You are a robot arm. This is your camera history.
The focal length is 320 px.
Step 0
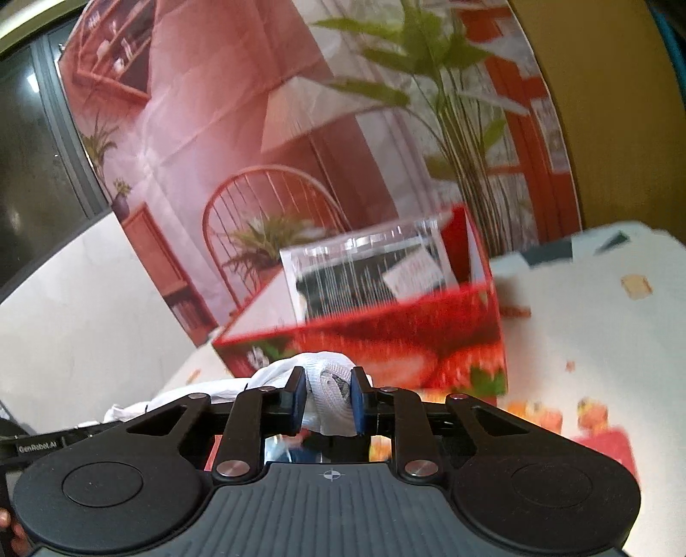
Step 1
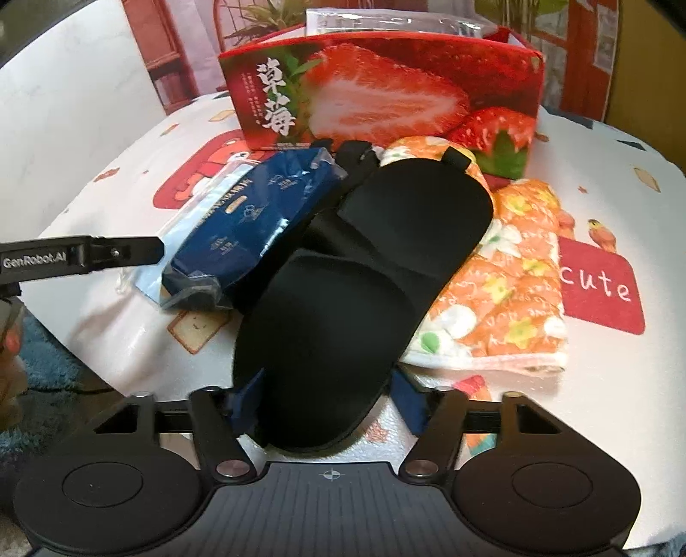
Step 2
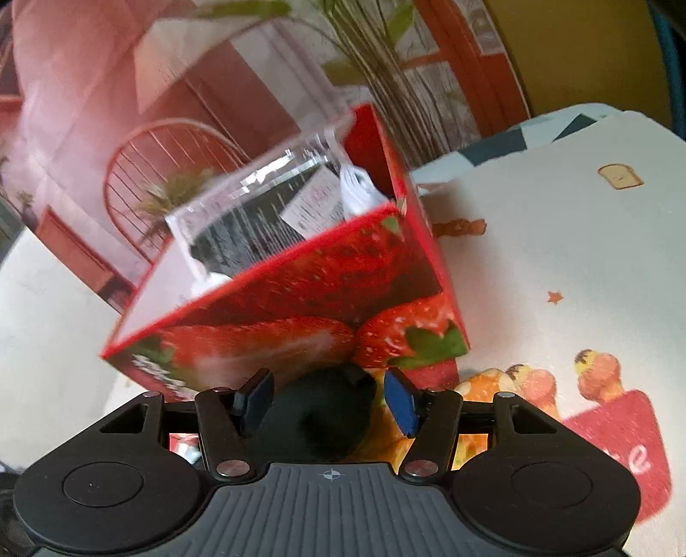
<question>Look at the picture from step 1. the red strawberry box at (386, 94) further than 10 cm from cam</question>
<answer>Yes.</answer>
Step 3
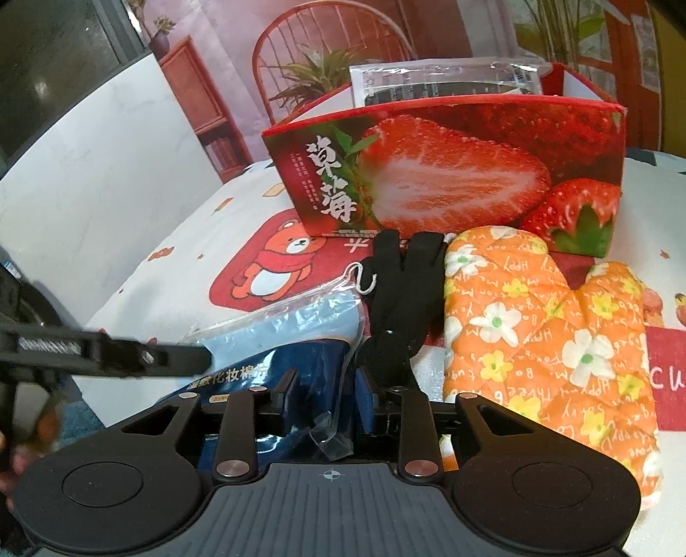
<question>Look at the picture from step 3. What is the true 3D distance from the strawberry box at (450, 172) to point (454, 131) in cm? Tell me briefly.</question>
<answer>About 3.4 cm apart.</answer>
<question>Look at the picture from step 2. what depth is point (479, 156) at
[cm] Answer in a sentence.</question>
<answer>The depth is 35.0 cm.</answer>
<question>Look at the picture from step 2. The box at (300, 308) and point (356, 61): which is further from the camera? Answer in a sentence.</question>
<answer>It would be point (356, 61).</answer>
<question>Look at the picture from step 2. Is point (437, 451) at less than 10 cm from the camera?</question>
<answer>Yes.</answer>
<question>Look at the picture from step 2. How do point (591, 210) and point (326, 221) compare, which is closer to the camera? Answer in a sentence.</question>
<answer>The closer one is point (591, 210).</answer>
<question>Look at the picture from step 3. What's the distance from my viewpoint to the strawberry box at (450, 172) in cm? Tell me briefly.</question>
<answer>Estimated at 21.6 cm.</answer>
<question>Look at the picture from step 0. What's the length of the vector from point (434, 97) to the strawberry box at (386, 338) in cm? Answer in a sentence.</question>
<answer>I get 48.6 cm.</answer>
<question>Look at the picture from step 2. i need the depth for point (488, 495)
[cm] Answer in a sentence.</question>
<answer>Point (488, 495) sits about 4.5 cm away.</answer>
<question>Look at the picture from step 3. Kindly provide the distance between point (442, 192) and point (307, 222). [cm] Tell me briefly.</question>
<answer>Straight line: 15.4 cm.</answer>
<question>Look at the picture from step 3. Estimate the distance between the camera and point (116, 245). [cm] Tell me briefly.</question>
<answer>Around 102.9 cm.</answer>
